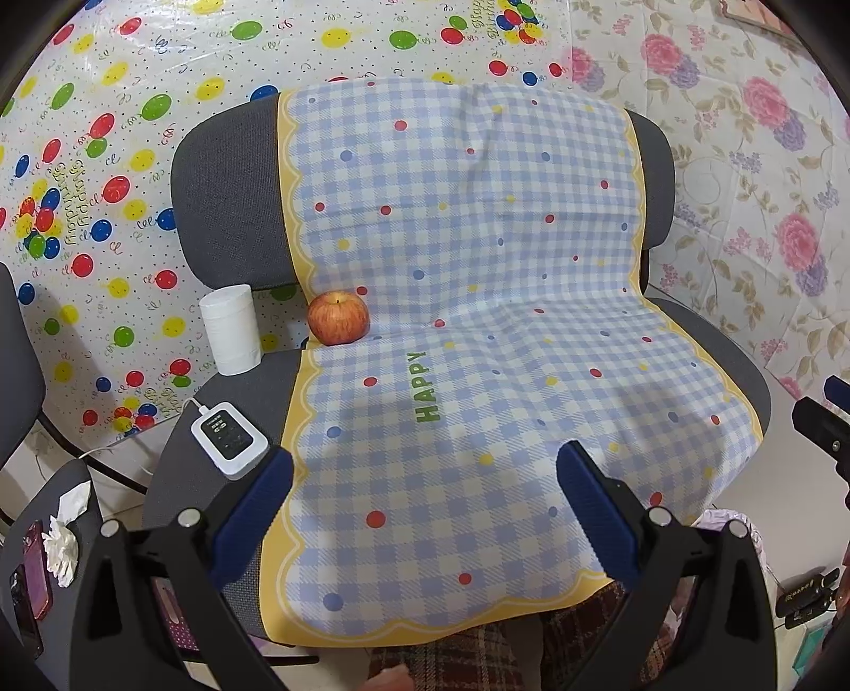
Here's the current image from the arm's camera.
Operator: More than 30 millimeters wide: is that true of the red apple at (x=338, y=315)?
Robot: Yes
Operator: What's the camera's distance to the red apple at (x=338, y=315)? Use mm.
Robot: Around 404 millimeters
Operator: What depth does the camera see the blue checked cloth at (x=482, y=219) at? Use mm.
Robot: Around 417 millimeters
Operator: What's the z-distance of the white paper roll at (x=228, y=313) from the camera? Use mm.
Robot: Around 350 millimeters
